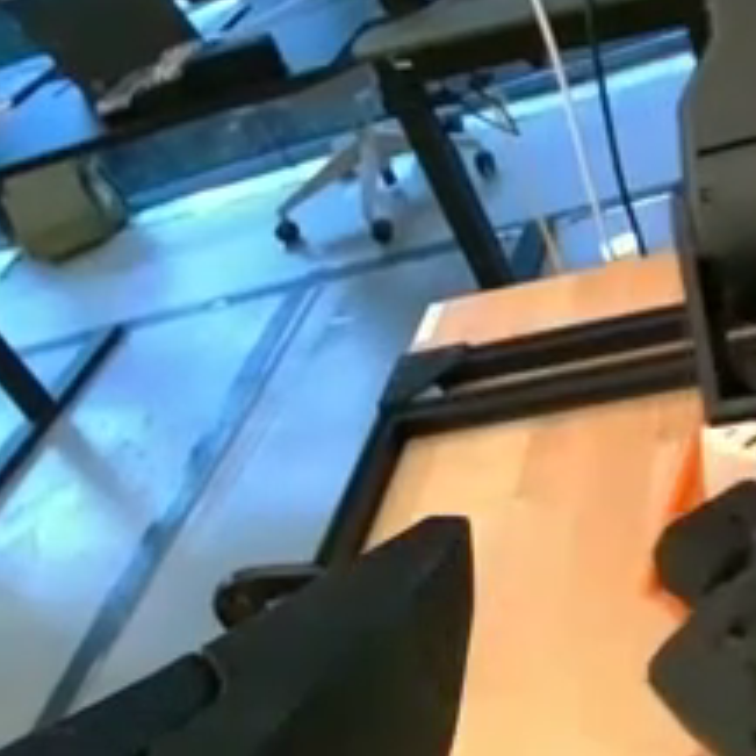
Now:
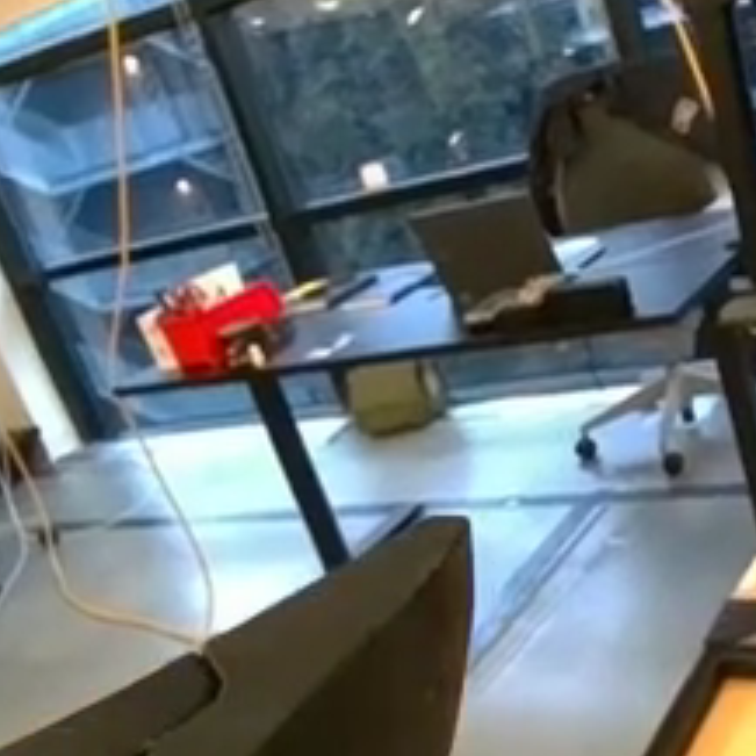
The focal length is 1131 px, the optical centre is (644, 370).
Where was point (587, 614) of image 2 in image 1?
[321, 402]
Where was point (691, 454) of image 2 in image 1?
[399, 217]
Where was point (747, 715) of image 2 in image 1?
[432, 473]
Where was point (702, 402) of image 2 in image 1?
[401, 161]
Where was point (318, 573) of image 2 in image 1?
[18, 420]
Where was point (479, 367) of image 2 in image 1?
[151, 165]
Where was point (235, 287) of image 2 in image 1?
out of view
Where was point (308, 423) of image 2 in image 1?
out of view
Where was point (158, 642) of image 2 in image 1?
out of view
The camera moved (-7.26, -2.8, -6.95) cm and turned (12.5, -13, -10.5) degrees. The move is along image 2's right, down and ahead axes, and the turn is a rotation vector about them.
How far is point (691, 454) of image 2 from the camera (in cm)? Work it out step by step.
Same point in image 1: (399, 217)
Lens distortion: small
Without the rotation = (399, 217) rotated by (-12.5, 13, 10.5) degrees = (668, 448)
Parallax in x = 668 - 691 = -23 px
Pixels from centre = 668 - 644 = 24 px
Depth = (focal length * move right - pixels from centre * move ahead) / parallax = (1131 * (-7.26) - 24 * (-6.95)) / (-23) = (-8211.06 - (-166.8)) / (-23) = -8044.26 / (-23) = 349.8 cm
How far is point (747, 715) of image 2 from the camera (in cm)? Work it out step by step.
Same point in image 1: (432, 473)
Lens distortion: small
Without the rotation = (432, 473) rotated by (-12.5, 13, 10.5) degrees = (649, 708)
Parallax in x = 649 - 747 = -98 px
Pixels from centre = 649 - 644 = 5 px
Depth = (focal length * move right - pixels from centre * move ahead) / parallax = (1131 * (-7.26) - 5 * (-6.95)) / (-98) = (-8211.06 - (-34.75)) / (-98) = -8176.31 / (-98) = 83.4 cm
